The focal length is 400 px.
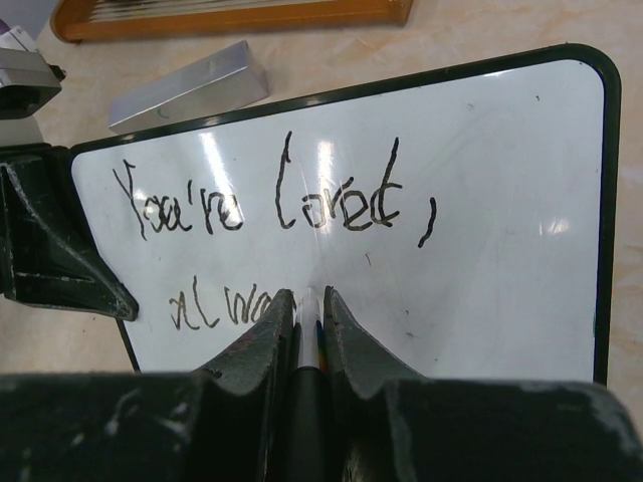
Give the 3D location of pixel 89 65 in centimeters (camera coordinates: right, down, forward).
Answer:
(-31.8, -24.6, 53.4)

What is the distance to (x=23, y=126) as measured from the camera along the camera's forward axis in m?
0.258

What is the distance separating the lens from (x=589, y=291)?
6.93 inches

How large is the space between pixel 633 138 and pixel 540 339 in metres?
0.183

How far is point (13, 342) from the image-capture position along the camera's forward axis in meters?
0.416

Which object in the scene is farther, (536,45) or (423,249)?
(536,45)

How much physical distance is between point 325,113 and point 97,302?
0.664ft

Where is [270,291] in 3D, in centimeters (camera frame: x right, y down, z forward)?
(-3.0, 2.8, 23.0)

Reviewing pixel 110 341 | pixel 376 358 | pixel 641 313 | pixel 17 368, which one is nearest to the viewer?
pixel 376 358

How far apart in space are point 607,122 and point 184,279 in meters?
0.232

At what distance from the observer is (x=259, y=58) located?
424 mm

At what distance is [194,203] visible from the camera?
0.227 m

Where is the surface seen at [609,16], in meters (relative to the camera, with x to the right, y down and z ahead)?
(0.226, -0.179, 0.306)

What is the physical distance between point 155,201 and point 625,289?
0.296m

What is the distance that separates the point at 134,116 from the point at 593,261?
1.347ft

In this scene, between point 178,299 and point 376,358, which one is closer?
point 376,358

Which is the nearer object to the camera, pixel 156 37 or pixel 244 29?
pixel 244 29

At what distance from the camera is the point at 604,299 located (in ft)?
0.577

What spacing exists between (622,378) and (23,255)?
38.2cm

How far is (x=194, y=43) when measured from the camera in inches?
18.55

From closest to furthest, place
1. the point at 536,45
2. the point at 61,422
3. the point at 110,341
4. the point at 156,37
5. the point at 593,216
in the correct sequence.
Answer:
the point at 61,422 → the point at 593,216 → the point at 536,45 → the point at 110,341 → the point at 156,37

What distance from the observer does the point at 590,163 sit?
0.524 feet

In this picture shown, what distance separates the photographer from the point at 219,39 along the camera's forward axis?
1.500 feet
